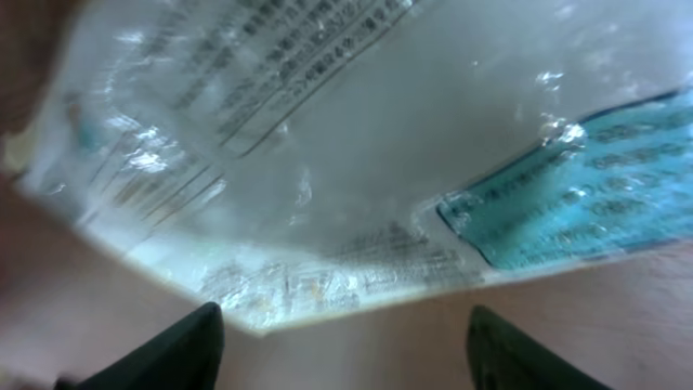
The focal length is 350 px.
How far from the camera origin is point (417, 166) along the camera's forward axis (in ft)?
0.360

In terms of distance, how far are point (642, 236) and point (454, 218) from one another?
0.050 metres

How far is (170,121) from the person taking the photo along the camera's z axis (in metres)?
0.140

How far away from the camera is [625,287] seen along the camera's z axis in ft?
0.344

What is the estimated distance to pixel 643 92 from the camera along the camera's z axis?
3.11 inches

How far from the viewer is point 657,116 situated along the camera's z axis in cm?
8.0

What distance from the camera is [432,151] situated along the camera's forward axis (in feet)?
0.346

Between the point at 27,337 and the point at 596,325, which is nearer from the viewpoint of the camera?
the point at 596,325

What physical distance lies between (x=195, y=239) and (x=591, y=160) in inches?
6.55

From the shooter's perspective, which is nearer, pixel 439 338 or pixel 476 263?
pixel 476 263

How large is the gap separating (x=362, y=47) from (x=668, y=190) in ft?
0.284

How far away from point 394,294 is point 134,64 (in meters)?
0.135

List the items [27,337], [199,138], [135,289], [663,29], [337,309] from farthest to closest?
1. [27,337]
2. [135,289]
3. [337,309]
4. [199,138]
5. [663,29]

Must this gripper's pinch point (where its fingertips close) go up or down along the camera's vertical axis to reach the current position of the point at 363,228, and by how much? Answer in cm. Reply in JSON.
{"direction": "up", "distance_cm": 2.2}

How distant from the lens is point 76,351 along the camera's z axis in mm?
367

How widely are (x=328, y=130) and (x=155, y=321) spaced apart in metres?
0.217

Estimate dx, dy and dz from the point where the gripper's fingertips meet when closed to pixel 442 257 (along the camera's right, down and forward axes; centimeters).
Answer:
(3.5, -1.2, 3.0)

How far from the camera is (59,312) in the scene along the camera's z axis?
322 millimetres

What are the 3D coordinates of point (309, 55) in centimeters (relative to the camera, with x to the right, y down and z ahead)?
(-1.0, -4.1, 10.4)

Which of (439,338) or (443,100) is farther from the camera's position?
(439,338)

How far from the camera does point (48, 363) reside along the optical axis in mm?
444

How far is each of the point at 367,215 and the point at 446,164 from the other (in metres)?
0.035

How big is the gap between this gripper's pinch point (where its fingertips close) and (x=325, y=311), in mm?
76

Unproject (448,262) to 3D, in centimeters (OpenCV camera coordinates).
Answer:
(3.7, 2.4, 12.5)

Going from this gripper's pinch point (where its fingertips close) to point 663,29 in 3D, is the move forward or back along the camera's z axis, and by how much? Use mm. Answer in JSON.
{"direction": "back", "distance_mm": 22}

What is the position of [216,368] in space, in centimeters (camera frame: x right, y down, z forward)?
(-3.3, 4.6, 9.1)

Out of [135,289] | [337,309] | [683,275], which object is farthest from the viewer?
[135,289]
